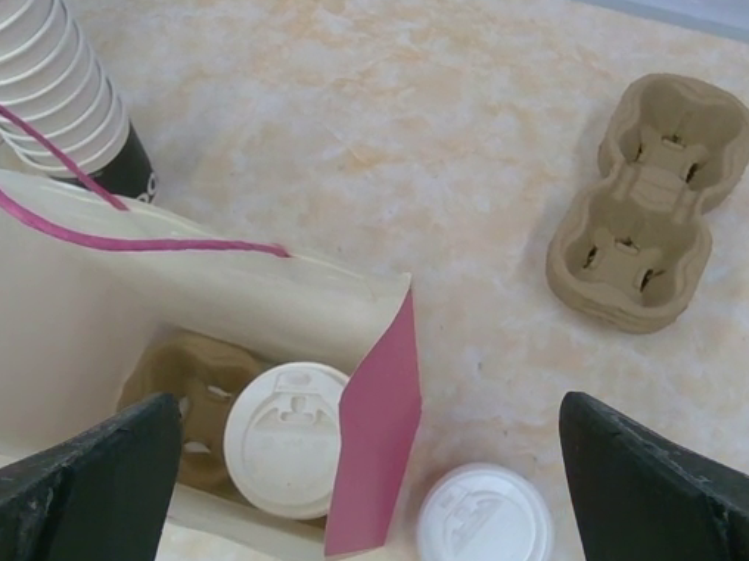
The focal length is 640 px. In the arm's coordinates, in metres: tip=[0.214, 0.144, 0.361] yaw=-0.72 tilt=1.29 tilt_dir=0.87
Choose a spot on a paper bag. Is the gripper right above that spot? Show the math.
Paper bag: at (15, 321)
Going straight down, the gripper lands at: (405, 535)
Offset right in the picture ≈ -0.194 m
Offset up in the picture ≈ 0.088 m
Picture right, in the arm's axes = (cos(yaw), sin(yaw)) = (cos(-0.72), sin(-0.72)) = (0.752, -0.659)
Picture up, in the arm's axes = (-sin(yaw), cos(yaw)) = (0.659, 0.752)
Move = offset right × picture right + offset up × picture up = -0.194 × (0.752, -0.659) + 0.088 × (0.659, 0.752) = (-0.088, 0.194) m
New position = tip + move = (0.214, 0.144) + (-0.088, 0.194) = (0.126, 0.338) m
Length of the move = √((-0.088)² + 0.194²) = 0.213 m
Lined up (within 0.02 m)? 0.213 ≥ 0.02, so no
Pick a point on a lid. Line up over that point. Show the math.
Lid: at (484, 530)
Going straight down, the gripper lands at: (405, 535)
Offset right in the picture ≈ 0.055 m
Offset up in the picture ≈ 0.001 m
Picture right, in the arm's axes = (cos(yaw), sin(yaw)) = (cos(-0.72), sin(-0.72)) = (0.752, -0.659)
Picture up, in the arm's axes = (-sin(yaw), cos(yaw)) = (0.659, 0.752)
Move = offset right × picture right + offset up × picture up = 0.055 × (0.752, -0.659) + 0.001 × (0.659, 0.752) = (0.042, -0.035) m
New position = tip + move = (0.214, 0.144) + (0.042, -0.035) = (0.256, 0.109) m
Length of the move = √(0.042² + (-0.035)²) = 0.055 m
Lined up to begin with (within 0.02 m)? 0.055 ≥ 0.02, so no
